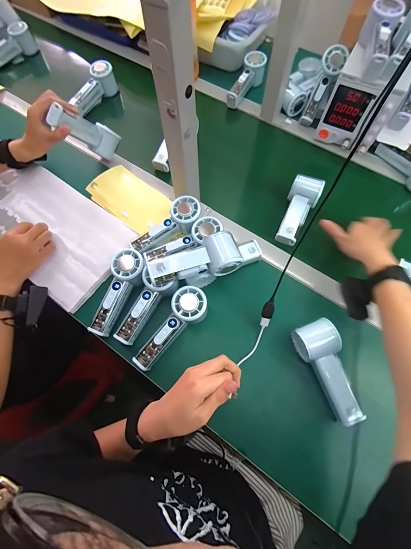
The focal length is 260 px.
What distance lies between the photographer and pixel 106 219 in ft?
1.732

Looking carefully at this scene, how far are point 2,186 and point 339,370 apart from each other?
30.12 inches

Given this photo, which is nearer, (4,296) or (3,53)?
(4,296)

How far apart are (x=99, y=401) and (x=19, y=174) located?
32.88 inches

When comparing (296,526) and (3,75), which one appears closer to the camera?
(296,526)

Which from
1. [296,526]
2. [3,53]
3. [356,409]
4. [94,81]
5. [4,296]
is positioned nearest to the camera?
[356,409]

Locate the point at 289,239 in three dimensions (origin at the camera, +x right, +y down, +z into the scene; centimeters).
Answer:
(16.6, -6.9, 51.9)

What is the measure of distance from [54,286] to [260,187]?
0.706 meters

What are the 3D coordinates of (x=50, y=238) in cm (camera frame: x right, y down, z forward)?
(-29.7, -7.0, 50.1)

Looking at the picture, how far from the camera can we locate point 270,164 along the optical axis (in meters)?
0.836

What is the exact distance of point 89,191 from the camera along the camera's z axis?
57.8 cm

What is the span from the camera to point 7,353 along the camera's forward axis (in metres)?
0.424

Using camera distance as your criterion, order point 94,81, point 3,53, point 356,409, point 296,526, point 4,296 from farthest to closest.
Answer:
point 3,53 → point 94,81 → point 296,526 → point 4,296 → point 356,409

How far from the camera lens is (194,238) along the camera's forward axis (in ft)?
1.558

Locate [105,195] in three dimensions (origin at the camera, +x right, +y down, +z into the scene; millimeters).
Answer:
(-236, -186, 615)

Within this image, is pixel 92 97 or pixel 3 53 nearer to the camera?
pixel 92 97

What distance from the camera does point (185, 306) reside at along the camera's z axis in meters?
0.423

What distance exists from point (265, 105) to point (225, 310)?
1.722 ft

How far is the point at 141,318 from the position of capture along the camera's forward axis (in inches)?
17.36

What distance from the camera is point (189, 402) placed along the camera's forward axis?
310 millimetres

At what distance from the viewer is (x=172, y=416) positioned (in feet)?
1.023

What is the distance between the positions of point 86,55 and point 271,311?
3.572ft

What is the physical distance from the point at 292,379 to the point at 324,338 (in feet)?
0.297
